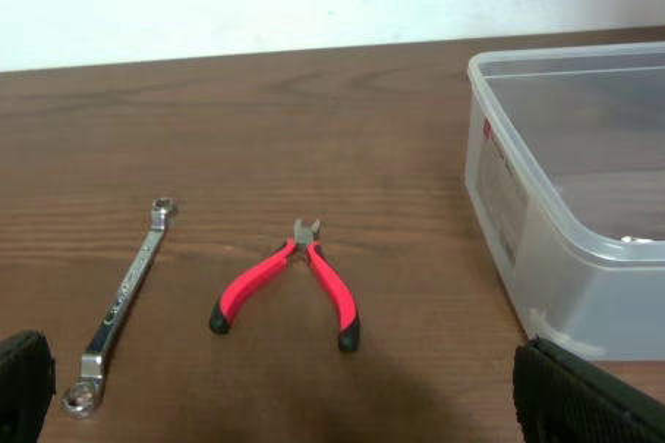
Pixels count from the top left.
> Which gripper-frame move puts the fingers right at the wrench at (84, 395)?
0.107 m to the left, 0.137 m down, 0.110 m forward.
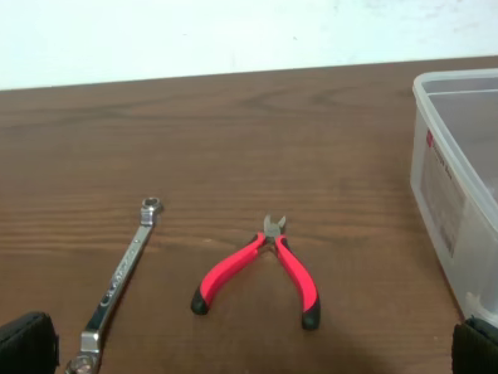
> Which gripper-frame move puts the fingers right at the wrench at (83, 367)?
0.107 m to the left, 0.138 m down, 0.110 m forward.
